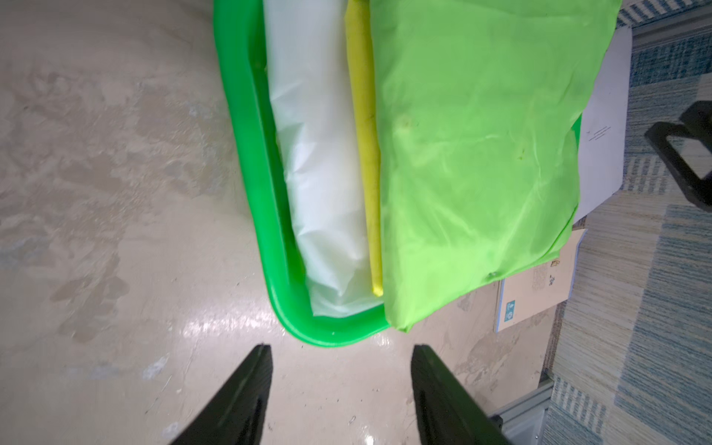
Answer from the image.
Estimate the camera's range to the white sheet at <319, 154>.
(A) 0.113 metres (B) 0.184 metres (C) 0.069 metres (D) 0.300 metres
(B) 0.184 metres

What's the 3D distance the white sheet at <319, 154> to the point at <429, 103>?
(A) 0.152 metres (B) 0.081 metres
(B) 0.081 metres

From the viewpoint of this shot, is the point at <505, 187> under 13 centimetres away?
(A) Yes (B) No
(B) No

